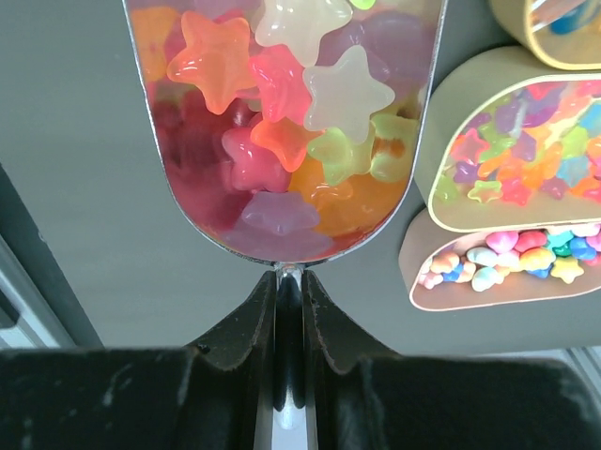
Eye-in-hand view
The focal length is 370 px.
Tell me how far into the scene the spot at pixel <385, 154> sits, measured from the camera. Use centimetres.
About 11 centimetres.

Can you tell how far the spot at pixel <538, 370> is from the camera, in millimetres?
About 33 millimetres.

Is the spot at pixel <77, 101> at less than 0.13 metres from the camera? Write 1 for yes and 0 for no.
0

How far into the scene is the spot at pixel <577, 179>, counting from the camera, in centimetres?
About 24 centimetres.

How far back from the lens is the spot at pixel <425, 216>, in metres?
About 0.26 metres.

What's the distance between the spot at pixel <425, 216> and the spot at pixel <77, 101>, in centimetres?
About 23 centimetres.

